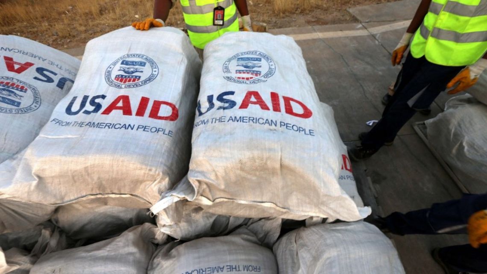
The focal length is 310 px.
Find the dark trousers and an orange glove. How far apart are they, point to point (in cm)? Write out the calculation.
Dark trousers: pixel (409, 97), depth ≈ 191.5 cm
Orange glove: pixel (148, 24), depth ≈ 164.2 cm
Offset across the image ≈ 158.9 cm
Depth offset = 191.5 − 164.2 = 27.3 cm
Total distance = √(offset across the image² + depth offset²) = √(158.9² + 27.3²) = 161.2 cm
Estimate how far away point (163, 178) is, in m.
1.210
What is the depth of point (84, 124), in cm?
125.6
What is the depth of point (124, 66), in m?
1.439
